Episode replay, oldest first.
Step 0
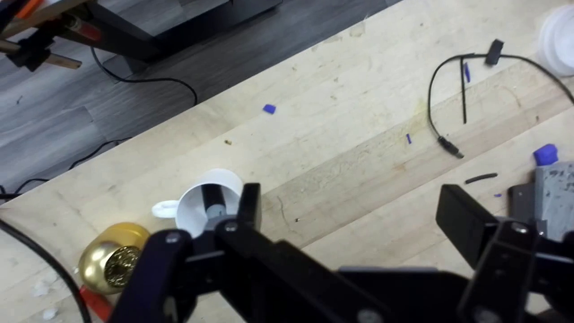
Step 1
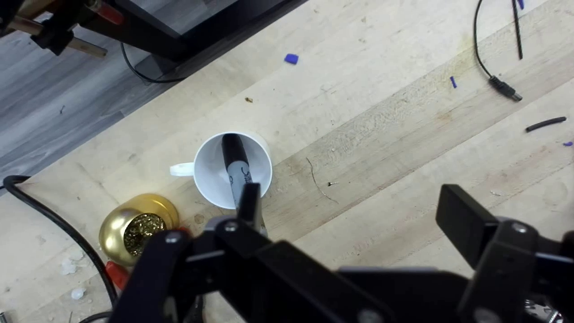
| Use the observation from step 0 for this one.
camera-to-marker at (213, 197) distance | 35.8 cm |
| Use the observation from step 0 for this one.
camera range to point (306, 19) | 127.0 cm |
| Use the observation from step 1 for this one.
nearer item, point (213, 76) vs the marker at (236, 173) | The marker at (236, 173) |
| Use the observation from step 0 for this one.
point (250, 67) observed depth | 127.2 cm |
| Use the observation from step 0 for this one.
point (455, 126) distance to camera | 43.7 cm |
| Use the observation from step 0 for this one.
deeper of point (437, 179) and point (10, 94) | Point (10, 94) |
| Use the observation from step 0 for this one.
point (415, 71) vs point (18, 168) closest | Point (415, 71) |
